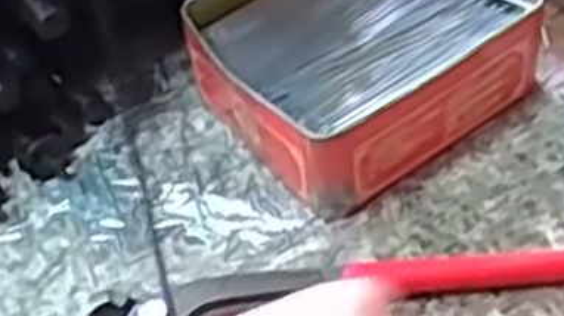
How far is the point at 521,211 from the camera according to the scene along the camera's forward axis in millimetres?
440

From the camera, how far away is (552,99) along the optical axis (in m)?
0.471

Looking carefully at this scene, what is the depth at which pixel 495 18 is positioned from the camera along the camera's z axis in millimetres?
475

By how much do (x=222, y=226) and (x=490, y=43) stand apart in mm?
127

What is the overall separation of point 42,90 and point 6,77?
2.5 centimetres

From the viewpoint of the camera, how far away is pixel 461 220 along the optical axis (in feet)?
1.445

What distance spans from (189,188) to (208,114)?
0.126ft

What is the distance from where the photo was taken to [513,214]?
43.9cm

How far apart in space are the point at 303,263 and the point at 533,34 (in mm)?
128

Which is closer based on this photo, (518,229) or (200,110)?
(518,229)

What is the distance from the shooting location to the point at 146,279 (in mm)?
437

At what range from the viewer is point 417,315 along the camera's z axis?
41.5cm

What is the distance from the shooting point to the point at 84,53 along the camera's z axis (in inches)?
19.69

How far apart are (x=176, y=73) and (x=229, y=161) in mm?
56

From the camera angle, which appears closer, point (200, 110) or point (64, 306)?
point (64, 306)

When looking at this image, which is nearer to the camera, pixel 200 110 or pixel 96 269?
pixel 96 269

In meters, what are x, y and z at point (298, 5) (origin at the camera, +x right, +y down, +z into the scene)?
(0.007, -0.064, 0.487)

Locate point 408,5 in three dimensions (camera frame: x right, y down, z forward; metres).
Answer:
(0.054, -0.065, 0.490)

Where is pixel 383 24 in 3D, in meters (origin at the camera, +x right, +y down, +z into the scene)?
(0.043, -0.056, 0.485)

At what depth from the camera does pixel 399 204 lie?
17.62 inches

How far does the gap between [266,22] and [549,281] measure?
16.0cm
